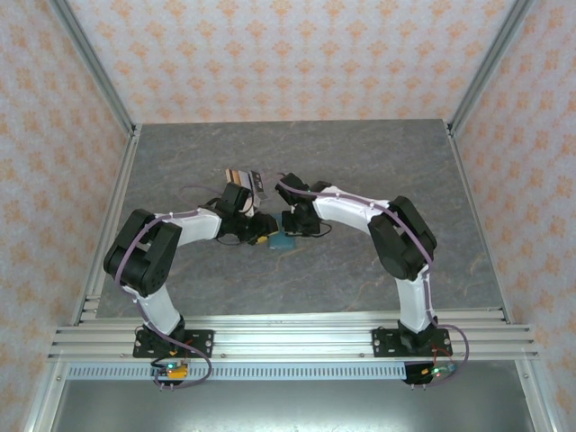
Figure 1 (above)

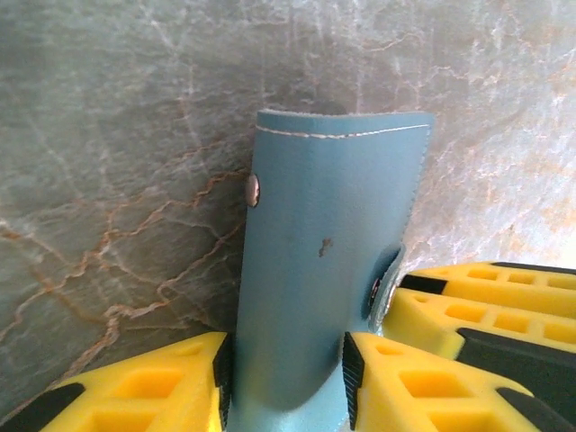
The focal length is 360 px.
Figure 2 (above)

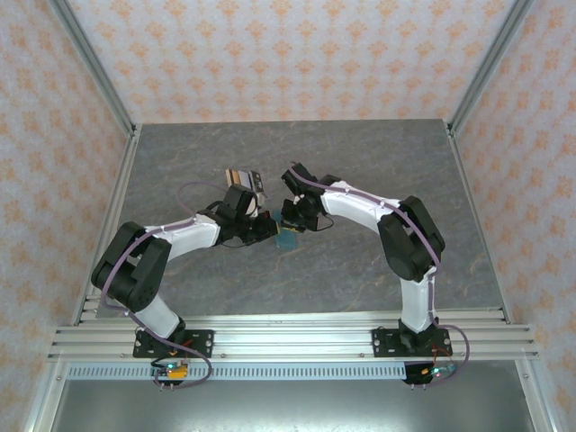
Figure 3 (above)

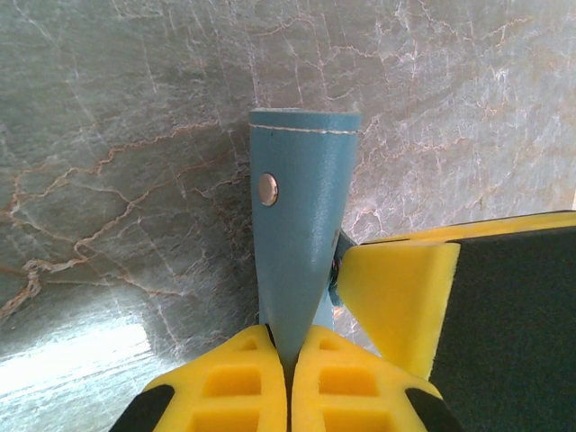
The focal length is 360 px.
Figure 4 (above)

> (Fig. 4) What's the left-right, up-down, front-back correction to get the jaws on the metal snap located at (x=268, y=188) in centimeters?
Left by 0.4 cm, up by 4.7 cm and back by 0.5 cm.
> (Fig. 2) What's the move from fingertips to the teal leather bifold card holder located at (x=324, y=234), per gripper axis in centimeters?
Right by 0.7 cm, up by 3.7 cm and back by 0.5 cm.
